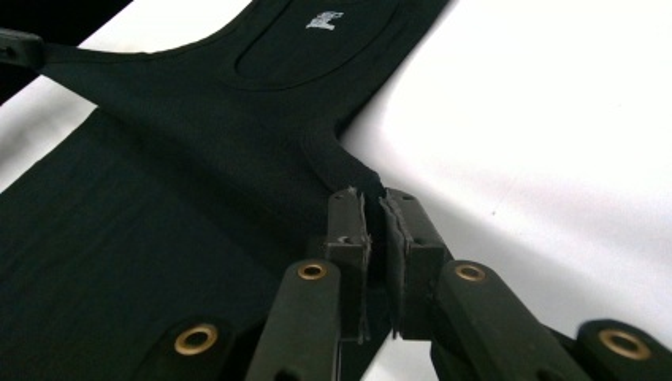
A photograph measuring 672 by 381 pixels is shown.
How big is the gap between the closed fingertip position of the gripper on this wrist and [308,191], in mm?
70

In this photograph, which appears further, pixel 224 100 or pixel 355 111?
pixel 224 100

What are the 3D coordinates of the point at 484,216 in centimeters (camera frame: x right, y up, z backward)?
(6.7, -1.2, -15.6)

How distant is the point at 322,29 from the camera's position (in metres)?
0.283

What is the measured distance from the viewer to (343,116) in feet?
0.696

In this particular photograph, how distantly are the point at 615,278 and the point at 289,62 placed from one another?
0.244 m

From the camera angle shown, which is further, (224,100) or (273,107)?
(224,100)

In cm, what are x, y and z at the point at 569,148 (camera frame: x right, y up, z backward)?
(10.9, 2.0, -15.9)

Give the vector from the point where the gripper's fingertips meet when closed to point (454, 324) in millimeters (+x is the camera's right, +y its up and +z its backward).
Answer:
(12, -16, 53)

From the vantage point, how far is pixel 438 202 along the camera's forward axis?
6.58 inches

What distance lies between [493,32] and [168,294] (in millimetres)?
251

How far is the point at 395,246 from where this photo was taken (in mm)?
82

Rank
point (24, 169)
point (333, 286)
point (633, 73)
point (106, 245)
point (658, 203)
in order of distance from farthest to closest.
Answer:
point (24, 169) > point (106, 245) > point (633, 73) > point (658, 203) > point (333, 286)

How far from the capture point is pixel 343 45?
26.0 cm

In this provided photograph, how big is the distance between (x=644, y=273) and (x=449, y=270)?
0.106 m

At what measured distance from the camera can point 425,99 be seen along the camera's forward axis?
207mm

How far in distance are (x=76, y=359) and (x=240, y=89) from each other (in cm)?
20.3

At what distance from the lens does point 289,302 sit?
62 mm

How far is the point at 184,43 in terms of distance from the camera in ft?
1.210

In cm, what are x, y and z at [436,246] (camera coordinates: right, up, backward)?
(2.1, -1.2, -7.2)

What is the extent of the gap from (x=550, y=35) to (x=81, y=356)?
323 millimetres

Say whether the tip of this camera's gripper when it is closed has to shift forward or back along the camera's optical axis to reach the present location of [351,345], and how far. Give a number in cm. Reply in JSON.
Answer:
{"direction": "forward", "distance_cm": 2.1}

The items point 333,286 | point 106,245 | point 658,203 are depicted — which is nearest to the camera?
point 333,286

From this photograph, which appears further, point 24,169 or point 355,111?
point 24,169

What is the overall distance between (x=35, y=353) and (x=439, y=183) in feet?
0.825

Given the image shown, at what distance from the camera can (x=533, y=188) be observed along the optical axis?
15.5cm

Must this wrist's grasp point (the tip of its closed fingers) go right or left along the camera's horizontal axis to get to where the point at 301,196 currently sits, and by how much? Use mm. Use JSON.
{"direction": "left", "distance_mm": 26}
